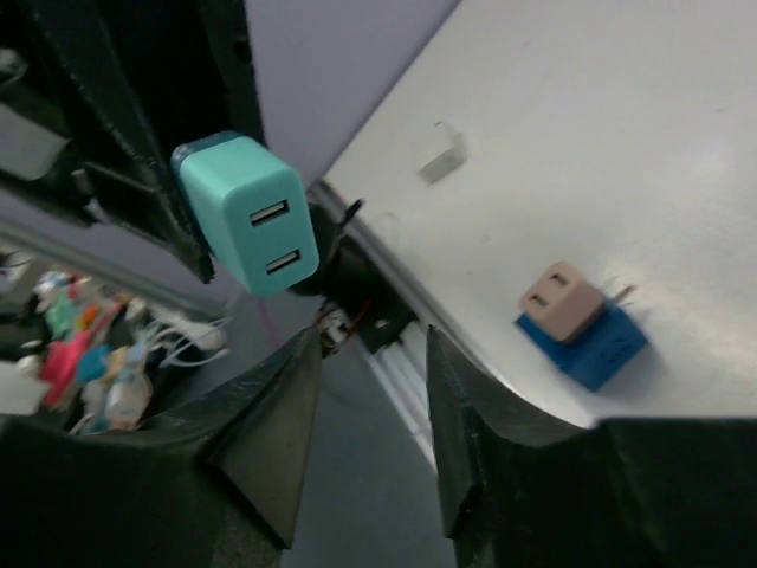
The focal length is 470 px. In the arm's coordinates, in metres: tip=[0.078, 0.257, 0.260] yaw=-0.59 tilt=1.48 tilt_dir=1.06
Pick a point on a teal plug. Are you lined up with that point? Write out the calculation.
Teal plug: pixel (245, 195)
Spot straight below the gripper: (639, 465)
Error right in the picture ≈ 0.001 m
Error up in the picture ≈ 0.025 m
Picture right, in the arm's axes = (cos(yaw), sin(yaw)) = (cos(-0.59), sin(-0.59)) = (0.831, -0.556)
Picture up, in the arm's axes = (-sin(yaw), cos(yaw)) = (0.556, 0.831)
Move = error right × picture right + error up × picture up = 0.001 × (0.831, -0.556) + 0.025 × (0.556, 0.831) = (0.015, 0.020) m
New position = tip + move = (0.078, 0.257) + (0.015, 0.020) = (0.093, 0.277) m
Distance to move = √(0.015² + 0.020²) = 0.025 m
Lined up (within 0.02 m)? 0.025 ≥ 0.02, so no
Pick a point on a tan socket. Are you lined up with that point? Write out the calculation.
Tan socket: pixel (561, 302)
Spot straight below the gripper: (639, 465)
Error right in the picture ≈ 0.008 m, after correcting for the viewing angle (in raw pixels, the point is left of the landing spot)
Error up in the picture ≈ 0.078 m
Picture right, in the arm's axes = (cos(yaw), sin(yaw)) = (cos(-0.59), sin(-0.59)) = (0.831, -0.556)
Picture up, in the arm's axes = (-sin(yaw), cos(yaw)) = (0.556, 0.831)
Move = error right × picture right + error up × picture up = 0.008 × (0.831, -0.556) + 0.078 × (0.556, 0.831) = (0.050, 0.060) m
New position = tip + move = (0.078, 0.257) + (0.050, 0.060) = (0.128, 0.317) m
Distance to move = √(0.050² + 0.060²) = 0.078 m
Lined up (within 0.02 m)? 0.078 ≥ 0.02, so no
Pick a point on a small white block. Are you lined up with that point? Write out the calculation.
Small white block: pixel (440, 154)
Spot straight below the gripper: (639, 465)
Error right in the picture ≈ -0.120 m
Error up in the picture ≈ 0.368 m
Picture right, in the arm's axes = (cos(yaw), sin(yaw)) = (cos(-0.59), sin(-0.59)) = (0.831, -0.556)
Picture up, in the arm's axes = (-sin(yaw), cos(yaw)) = (0.556, 0.831)
Move = error right × picture right + error up × picture up = -0.120 × (0.831, -0.556) + 0.368 × (0.556, 0.831) = (0.105, 0.373) m
New position = tip + move = (0.078, 0.257) + (0.105, 0.373) = (0.183, 0.630) m
Distance to move = √(0.105² + 0.373²) = 0.387 m
Lined up (within 0.02 m)? 0.387 ≥ 0.02, so no
